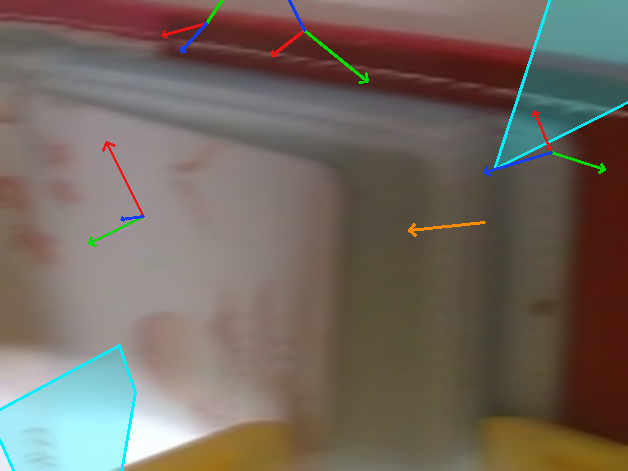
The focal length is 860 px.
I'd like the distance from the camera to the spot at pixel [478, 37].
The range from the camera to the spot at pixel [478, 37] is 3.0 inches.
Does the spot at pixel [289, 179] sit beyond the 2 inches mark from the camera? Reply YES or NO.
YES
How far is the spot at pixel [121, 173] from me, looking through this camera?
The camera is separated from the spot at pixel [121, 173] by 3.7 inches.
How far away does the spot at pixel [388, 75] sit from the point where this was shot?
The spot at pixel [388, 75] sits 3.2 inches from the camera.
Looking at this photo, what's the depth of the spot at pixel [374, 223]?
The estimated depth of the spot at pixel [374, 223] from the camera is 3.1 inches.
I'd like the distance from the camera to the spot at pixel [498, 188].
The z-distance from the camera to the spot at pixel [498, 188] is 3.0 inches.
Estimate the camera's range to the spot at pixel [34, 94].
The spot at pixel [34, 94] lies at roughly 3.8 inches from the camera.
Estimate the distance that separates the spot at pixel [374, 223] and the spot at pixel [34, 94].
The distance of the spot at pixel [374, 223] from the spot at pixel [34, 94] is about 1.7 inches.
